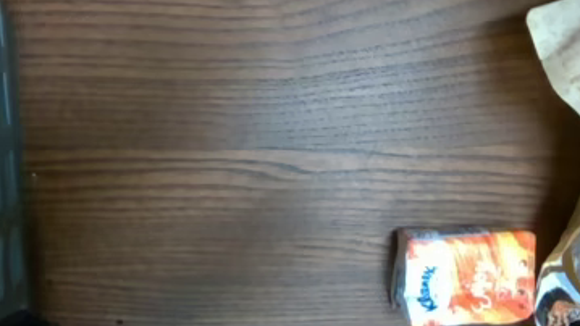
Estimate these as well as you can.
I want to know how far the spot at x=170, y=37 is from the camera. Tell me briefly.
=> I'd estimate 29.5 centimeters.
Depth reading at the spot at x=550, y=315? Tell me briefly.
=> 30.2 centimeters from the camera.
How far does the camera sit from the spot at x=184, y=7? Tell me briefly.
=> The spot at x=184, y=7 sits about 29.5 centimeters away.
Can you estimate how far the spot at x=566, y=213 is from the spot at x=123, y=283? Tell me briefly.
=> The distance is about 26.9 centimeters.
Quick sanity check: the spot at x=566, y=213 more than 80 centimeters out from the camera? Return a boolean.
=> False
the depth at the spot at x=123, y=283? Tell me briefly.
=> Maybe 30.1 centimeters.
